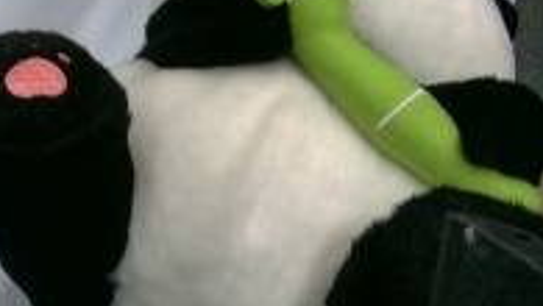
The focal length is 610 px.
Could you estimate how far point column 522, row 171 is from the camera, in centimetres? Depth: 16.2 cm.
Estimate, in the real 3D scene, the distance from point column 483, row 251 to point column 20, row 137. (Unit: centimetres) It comes to 9.3 cm.
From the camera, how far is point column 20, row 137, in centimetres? Approximately 12.6 cm.
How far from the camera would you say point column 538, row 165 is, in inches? 6.5 in or so.
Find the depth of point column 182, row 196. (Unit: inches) 5.8 in.
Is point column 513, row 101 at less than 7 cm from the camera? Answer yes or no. no
